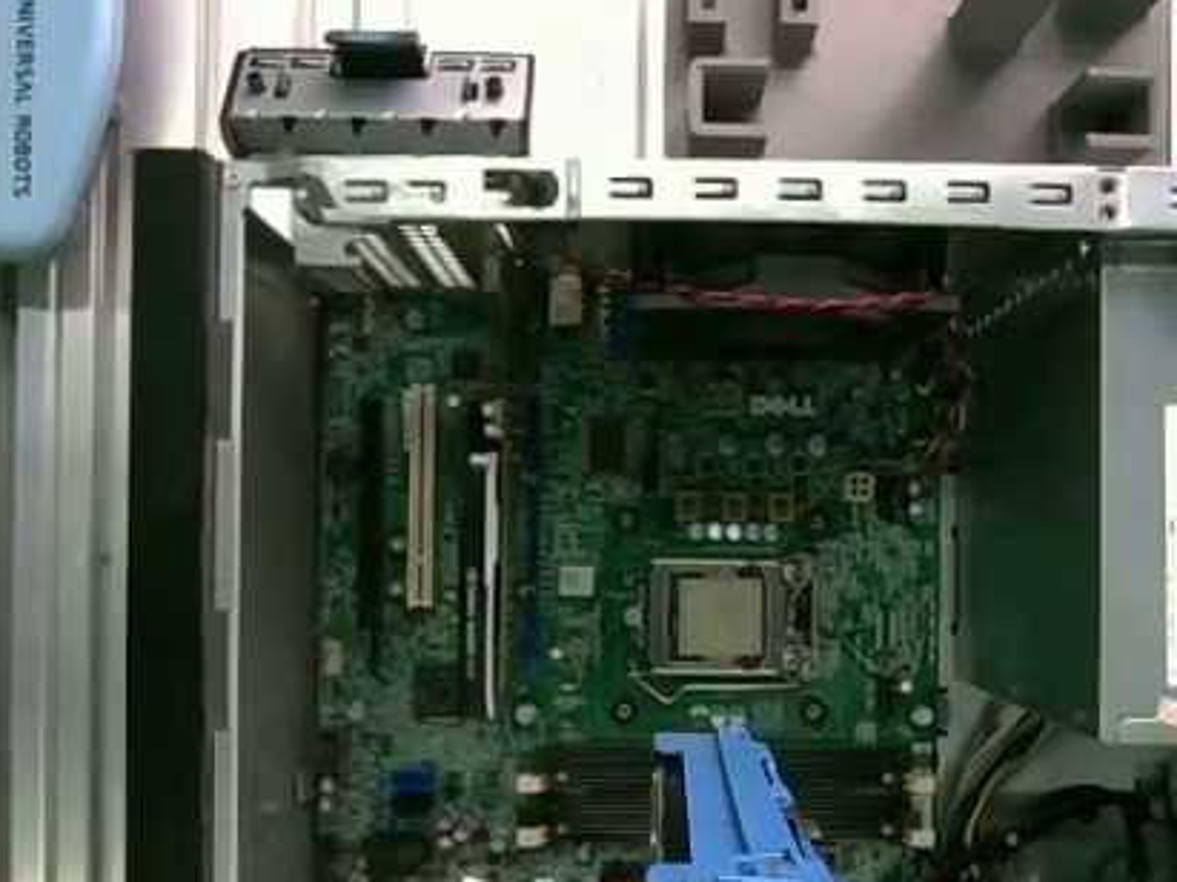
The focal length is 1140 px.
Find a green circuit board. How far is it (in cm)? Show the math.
Location: (594, 548)
Opposite edges: (325, 607), (937, 607)
Apparent size = 937 - 325 = 612 px
Real size ≈ 24.1 cm
Distance = focal length * real size / apparent size = 1140 * 24.1 / 612 = 44.9 cm
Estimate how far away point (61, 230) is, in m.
0.422
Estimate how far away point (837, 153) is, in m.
0.460
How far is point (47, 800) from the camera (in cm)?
46.0
